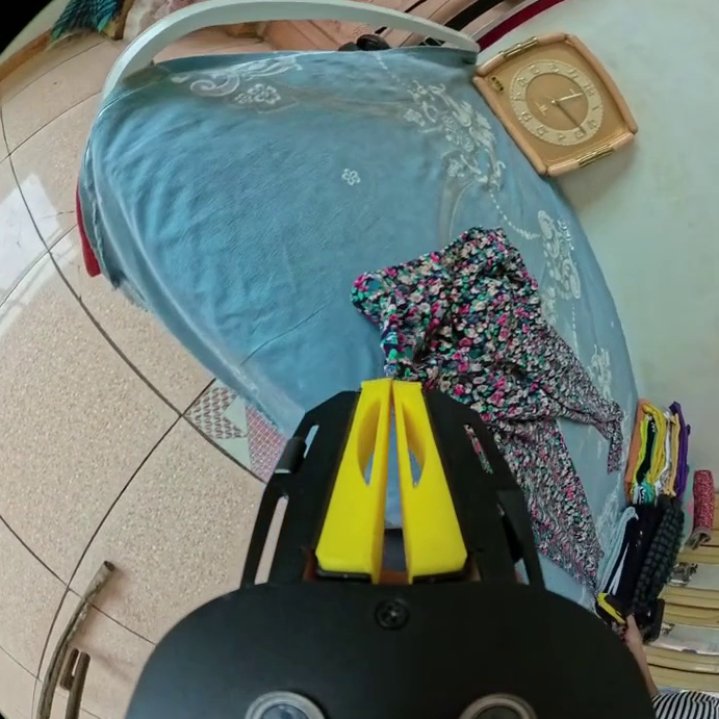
* **pixel x=644, y=486 observed depth:** 78.3 centimetres
* **closest to lens, pixel x=214, y=621 or pixel x=625, y=352:** Pixel x=214, y=621
* **distance from camera to pixel x=174, y=464:** 73.7 centimetres
* **pixel x=515, y=459 depth value:** 43.2 centimetres
* **pixel x=456, y=563 z-depth:** 5.5 centimetres
* **pixel x=626, y=341 depth value:** 103.1 centimetres
